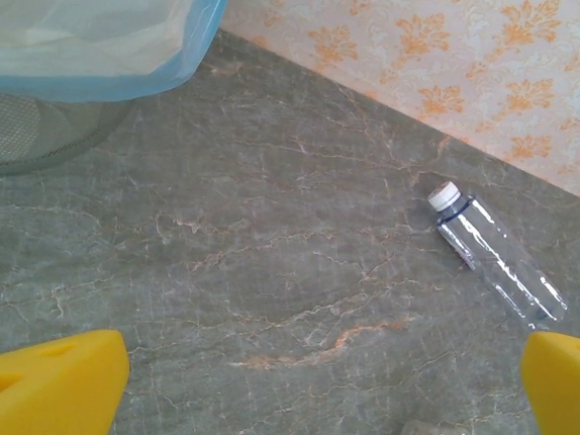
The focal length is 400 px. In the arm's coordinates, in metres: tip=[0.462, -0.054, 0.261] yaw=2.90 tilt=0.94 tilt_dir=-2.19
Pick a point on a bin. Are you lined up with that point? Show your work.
Bin: pixel (121, 83)
Spot straight below the gripper: (183, 364)
Gap right in the picture: about -0.065 m
Gap up in the picture: about 0.127 m
Picture right, in the arm's axes = (cos(yaw), sin(yaw)) = (cos(2.90), sin(2.90)) = (-0.971, 0.239)
Picture up, in the arm's axes = (-sin(yaw), cos(yaw)) = (-0.239, -0.971)
Move = gap right * picture right + gap up * picture up = -0.065 * (-0.971, 0.239) + 0.127 * (-0.239, -0.971) = (0.033, -0.139) m
Goal = tip + move = (0.462, -0.054) + (0.033, -0.139) = (0.495, -0.193) m
Distance to move = sqrt(0.033^2 + (-0.139)^2) = 0.143 m
Lined up (within 0.02 m)? 0.143 >= 0.02, so no
